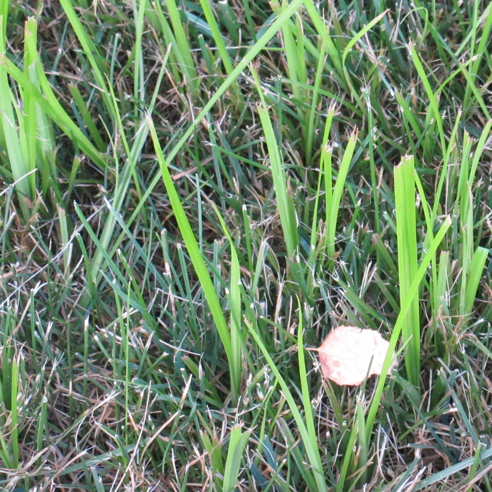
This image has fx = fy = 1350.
depth of the narrow grass blade seen at <192, 247>
Answer in a sentence.
It's 63.5 centimeters away.
What is the distance between the camera and the point at <104, 267>? Answer in a sentence.
It's roughly 72.7 centimeters from the lens.
The point at <166, 72> — depth? Tell me briefly.
78.2 centimeters or so.
The point at <485, 209> — depth? Tell me briefly.
73.3 centimeters, roughly.
Between the point at <430, 20> and the narrow grass blade seen at <192, 247>, how far is it? Tell me briefly.
~23.6 centimeters
Where along the depth axis is the point at <430, 20>, counting from the camera? Tell me briefly.
About 80.1 centimeters from the camera.
